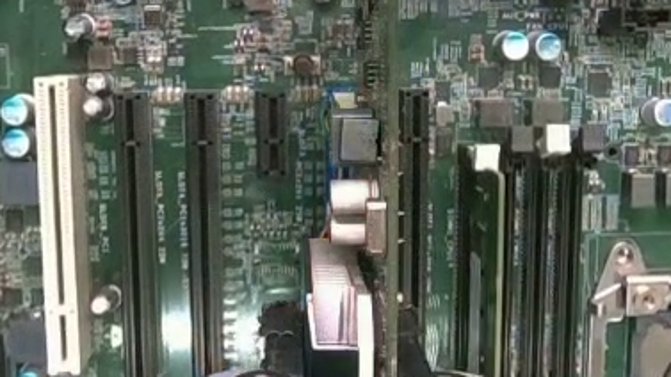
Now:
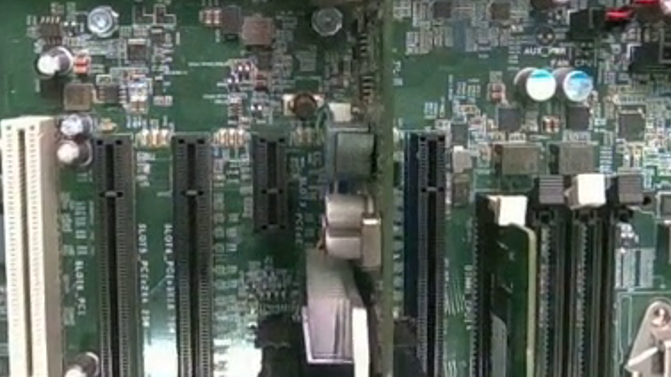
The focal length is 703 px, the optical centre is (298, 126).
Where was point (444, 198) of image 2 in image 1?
[427, 148]
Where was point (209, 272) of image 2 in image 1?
[218, 214]
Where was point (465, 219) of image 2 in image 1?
[448, 168]
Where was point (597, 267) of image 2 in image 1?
[565, 210]
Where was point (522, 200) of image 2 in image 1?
[495, 147]
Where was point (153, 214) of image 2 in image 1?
[168, 162]
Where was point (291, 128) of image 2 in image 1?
[290, 86]
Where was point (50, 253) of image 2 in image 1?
[78, 196]
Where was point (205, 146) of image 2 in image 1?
[214, 102]
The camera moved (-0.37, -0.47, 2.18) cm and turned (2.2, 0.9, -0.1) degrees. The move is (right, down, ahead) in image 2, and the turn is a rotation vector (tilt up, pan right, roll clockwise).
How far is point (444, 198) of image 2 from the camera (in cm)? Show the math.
Match in image 1: (427, 148)
Lens distortion: small
Corrected for the turn = (427, 148) rotated by (-2.2, -0.9, 0.1) degrees = (416, 175)
Parallax in x = 416 − 444 = -28 px
Pixels from centre = 416 − 298 = 118 px
Depth = (focal length × move right − pixels from centre × move ahead) / parallax = (703 × (-0.37) − 118 × 2.18) / (-28) = (-260.11 − 257.24) / (-28) = -517.35 / (-28) = 18.5 cm
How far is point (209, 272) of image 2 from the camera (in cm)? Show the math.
Match in image 1: (218, 214)
Lens distortion: small
Corrected for the turn = (218, 214) rotated by (-2.2, -0.9, 0.1) degrees = (206, 242)
Parallax in y = 242 − 272 = -30 px
Pixels from centre = 242 − 126 = 116 px
Depth = (focal length × move down − pixels from centre × move ahead) / parallax = (703 × (-0.47) − 116 × 2.18) / (-30) = (-330.41 − 252.88) / (-30) = -583.29 / (-30) = 19.4 cm
